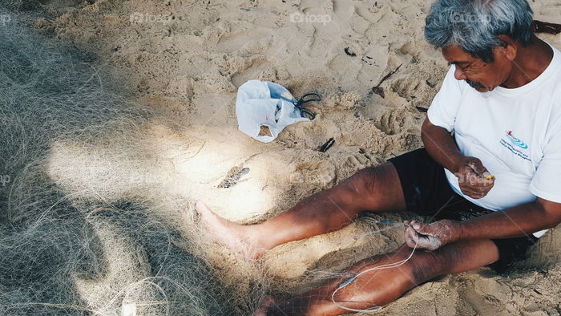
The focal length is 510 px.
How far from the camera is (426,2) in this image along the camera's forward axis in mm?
4381

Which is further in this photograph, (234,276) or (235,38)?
(235,38)

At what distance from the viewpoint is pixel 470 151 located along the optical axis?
2482 mm

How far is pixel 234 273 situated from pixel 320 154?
977mm

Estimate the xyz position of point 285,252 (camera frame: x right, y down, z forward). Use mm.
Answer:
(29, 502, 2710)

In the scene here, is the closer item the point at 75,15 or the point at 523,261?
the point at 523,261

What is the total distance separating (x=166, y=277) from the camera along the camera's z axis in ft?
7.87

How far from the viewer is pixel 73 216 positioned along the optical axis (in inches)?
104

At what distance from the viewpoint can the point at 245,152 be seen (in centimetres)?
325

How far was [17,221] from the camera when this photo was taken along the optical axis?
8.72ft

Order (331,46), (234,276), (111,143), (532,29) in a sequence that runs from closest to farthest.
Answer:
1. (532,29)
2. (234,276)
3. (111,143)
4. (331,46)

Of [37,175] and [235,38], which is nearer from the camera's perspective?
[37,175]

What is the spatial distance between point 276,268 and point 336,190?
52 centimetres

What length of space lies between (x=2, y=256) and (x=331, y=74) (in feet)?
7.95

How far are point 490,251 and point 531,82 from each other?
0.81 m

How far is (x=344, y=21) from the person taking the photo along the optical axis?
4.21m

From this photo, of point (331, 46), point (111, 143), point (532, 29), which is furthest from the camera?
point (331, 46)

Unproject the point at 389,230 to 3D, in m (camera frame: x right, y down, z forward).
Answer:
(0.61, 0.41, 2.84)

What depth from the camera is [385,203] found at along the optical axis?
268 cm

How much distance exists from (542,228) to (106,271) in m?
2.00

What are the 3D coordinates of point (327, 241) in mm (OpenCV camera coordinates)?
(258, 454, 2777)

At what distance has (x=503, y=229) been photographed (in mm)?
2255

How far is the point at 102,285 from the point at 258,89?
1.70 meters
